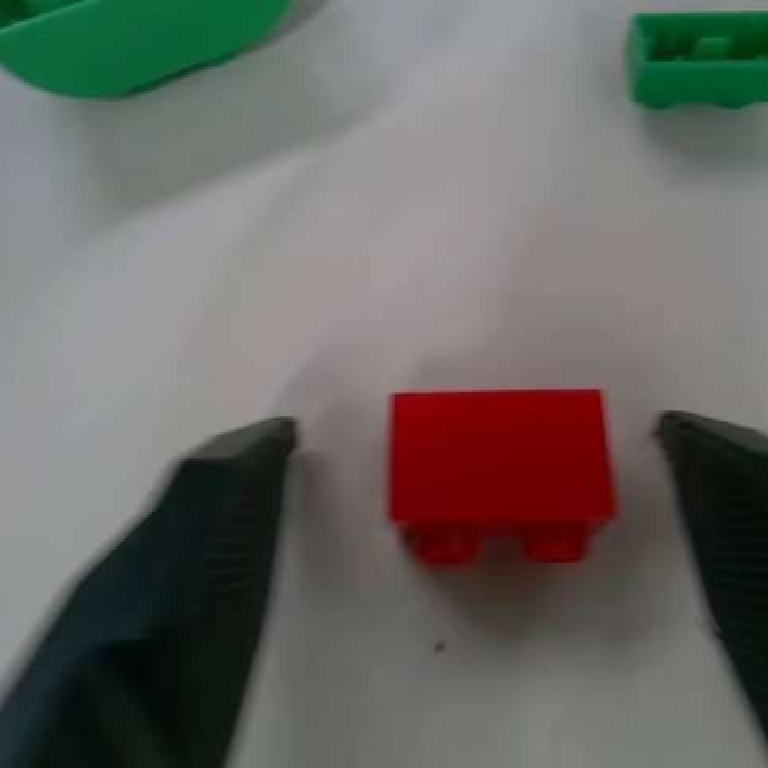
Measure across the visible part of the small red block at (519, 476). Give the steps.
Physical size ≈ 3.1 cm
Endpoints: (388, 479), (611, 475)
Apparent size = √((611 − 388)² + (479 − 475)²) = 223 px
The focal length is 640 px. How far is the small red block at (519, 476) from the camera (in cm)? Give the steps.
Depth = focal length × physical size / apparent size = 640 × 3.1 / 223 = 8.9 cm
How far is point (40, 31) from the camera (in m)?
0.112
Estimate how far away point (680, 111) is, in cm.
13.5
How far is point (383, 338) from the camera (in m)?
0.119
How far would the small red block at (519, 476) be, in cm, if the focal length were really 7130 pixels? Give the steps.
Depth = focal length × physical size / apparent size = 7130 × 3.1 / 223 = 99.1 cm
